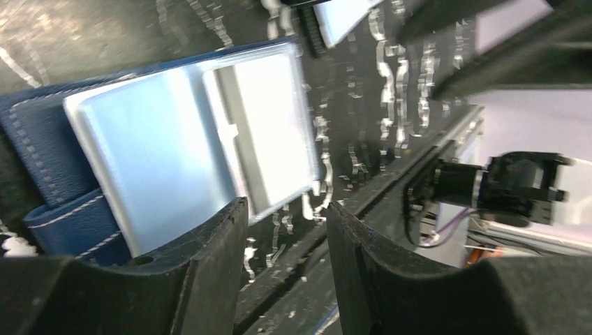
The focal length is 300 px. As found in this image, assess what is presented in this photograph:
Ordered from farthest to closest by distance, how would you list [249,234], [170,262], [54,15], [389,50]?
[389,50] → [249,234] → [54,15] → [170,262]

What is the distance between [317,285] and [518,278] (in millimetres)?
262

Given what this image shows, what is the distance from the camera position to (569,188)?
1.098 ft

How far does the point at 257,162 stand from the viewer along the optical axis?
0.579ft

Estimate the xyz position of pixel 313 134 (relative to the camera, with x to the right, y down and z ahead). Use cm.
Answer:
(1.8, -2.8, 23.6)

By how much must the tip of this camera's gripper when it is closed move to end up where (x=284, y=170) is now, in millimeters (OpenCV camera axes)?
(-2, -18, 44)

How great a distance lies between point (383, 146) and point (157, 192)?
25.7 cm

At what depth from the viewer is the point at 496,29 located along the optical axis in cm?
55.3

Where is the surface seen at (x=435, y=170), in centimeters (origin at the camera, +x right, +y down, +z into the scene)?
(21.2, 0.0, 44.0)

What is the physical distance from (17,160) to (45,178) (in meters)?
0.01

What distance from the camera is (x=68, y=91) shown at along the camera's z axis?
0.388ft

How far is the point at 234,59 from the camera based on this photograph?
0.16m

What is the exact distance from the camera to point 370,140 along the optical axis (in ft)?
1.01

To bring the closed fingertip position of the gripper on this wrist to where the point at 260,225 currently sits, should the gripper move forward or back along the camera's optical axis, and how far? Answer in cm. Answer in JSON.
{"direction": "forward", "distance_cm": 5.8}

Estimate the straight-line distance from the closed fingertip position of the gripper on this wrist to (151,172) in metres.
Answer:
0.06

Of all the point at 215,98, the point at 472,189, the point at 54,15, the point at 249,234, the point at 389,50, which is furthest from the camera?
the point at 472,189

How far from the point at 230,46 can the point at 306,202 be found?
0.13 metres

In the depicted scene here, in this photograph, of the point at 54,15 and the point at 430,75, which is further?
the point at 430,75

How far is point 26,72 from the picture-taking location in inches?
4.30

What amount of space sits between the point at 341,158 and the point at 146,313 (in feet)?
0.76

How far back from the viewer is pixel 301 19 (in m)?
0.21

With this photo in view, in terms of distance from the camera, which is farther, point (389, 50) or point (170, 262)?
point (389, 50)

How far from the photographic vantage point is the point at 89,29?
0.12m

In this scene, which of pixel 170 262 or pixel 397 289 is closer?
pixel 397 289

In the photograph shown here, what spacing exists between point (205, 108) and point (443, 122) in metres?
0.44

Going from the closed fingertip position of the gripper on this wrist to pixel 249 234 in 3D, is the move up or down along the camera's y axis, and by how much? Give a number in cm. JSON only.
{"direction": "down", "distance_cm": 2.5}

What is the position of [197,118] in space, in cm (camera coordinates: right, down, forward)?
(-4.5, -2.5, 14.6)
